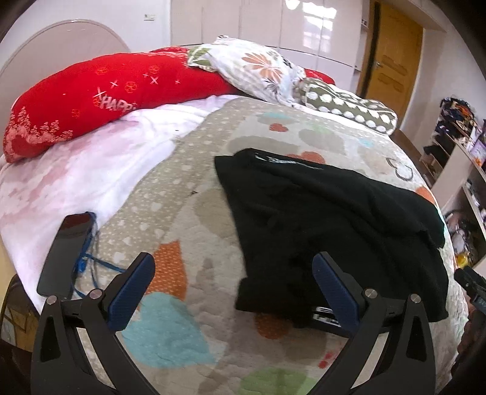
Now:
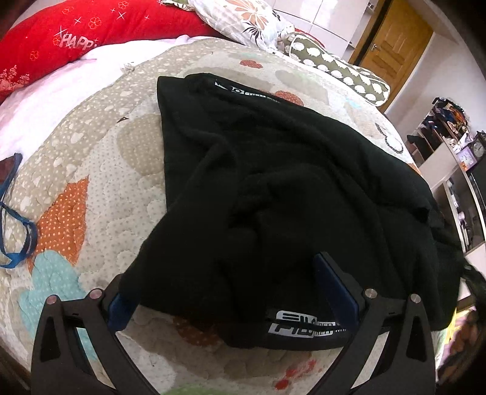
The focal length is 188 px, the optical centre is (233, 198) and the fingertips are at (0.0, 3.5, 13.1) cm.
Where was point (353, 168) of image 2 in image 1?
[364, 213]
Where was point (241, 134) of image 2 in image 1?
[283, 201]
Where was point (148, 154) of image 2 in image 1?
[222, 223]
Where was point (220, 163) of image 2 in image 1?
[276, 228]
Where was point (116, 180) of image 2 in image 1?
[203, 242]
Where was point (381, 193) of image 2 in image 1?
[387, 226]
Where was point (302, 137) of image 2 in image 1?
[326, 197]
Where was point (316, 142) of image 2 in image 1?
[336, 198]
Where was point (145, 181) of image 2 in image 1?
[225, 242]
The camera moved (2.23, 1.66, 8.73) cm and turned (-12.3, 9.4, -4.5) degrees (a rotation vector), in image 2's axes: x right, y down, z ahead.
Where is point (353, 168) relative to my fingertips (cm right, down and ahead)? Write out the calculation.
In image 1: (364, 213)
Lens distortion: too large to triangulate
Depth by eye ≈ 17.2 cm
Right of the camera ≈ 13.0 cm
Down from the camera ≈ -3.3 cm
From the fingertips = (right, down, depth) − fingertips = (13.0, -3.3, 17.2) − (0.0, 3.5, 13.1) = (13.0, -6.8, 4.1) cm
Between the fingers? no
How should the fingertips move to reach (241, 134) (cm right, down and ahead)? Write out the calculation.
In image 1: (283, 201)
Lens distortion: too large to triangulate
Depth by eye ≈ 18.1 cm
Right of the camera ≈ 0.7 cm
Down from the camera ≈ -6.4 cm
From the fingertips = (right, down, depth) − fingertips = (0.7, -6.4, 18.1) − (0.0, 3.5, 13.1) = (0.7, -9.9, 5.0) cm
Between the fingers? no
